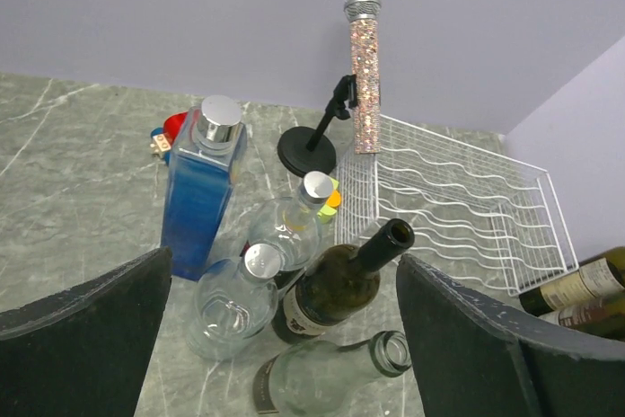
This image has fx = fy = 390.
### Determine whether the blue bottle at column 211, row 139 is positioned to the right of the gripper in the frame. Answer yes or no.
no

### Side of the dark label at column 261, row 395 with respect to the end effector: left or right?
left

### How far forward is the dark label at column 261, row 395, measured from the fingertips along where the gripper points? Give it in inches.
1.5

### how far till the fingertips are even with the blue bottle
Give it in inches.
6.5

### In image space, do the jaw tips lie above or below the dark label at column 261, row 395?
above

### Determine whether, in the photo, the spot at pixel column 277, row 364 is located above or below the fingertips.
below

